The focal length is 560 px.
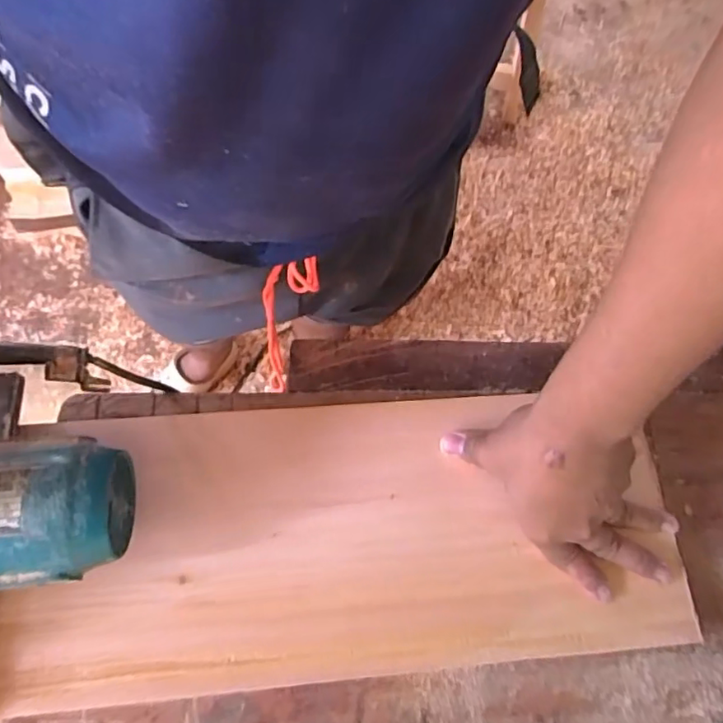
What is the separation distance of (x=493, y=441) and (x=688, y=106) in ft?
0.751

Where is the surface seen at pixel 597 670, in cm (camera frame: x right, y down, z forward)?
(17.3, 22.5, 41.1)

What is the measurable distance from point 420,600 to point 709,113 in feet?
1.105

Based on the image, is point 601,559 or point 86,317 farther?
point 86,317

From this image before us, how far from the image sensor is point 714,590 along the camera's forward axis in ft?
1.429

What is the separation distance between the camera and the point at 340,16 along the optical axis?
182 mm

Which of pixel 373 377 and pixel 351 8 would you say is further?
pixel 373 377

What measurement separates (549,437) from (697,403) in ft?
0.858

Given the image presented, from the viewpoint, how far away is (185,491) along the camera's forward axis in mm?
421

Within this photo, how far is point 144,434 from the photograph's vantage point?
0.448m

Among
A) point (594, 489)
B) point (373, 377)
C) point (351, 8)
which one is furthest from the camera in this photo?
point (373, 377)

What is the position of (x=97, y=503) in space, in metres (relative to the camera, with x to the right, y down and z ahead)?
(-0.159, 0.085, 0.343)

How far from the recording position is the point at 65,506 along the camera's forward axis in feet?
1.098

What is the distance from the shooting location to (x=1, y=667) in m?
0.369

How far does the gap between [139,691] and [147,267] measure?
32.5cm

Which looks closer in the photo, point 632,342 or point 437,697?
point 632,342

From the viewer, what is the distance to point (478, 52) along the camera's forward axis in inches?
9.21

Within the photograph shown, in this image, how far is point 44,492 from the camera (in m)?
0.334

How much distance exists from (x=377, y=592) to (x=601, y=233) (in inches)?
47.39

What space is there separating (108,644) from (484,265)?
3.769 feet

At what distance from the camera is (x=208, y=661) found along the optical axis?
380mm

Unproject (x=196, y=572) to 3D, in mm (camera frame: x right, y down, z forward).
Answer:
(-116, 148, 399)

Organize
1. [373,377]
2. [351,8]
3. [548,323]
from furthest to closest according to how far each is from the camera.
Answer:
1. [548,323]
2. [373,377]
3. [351,8]
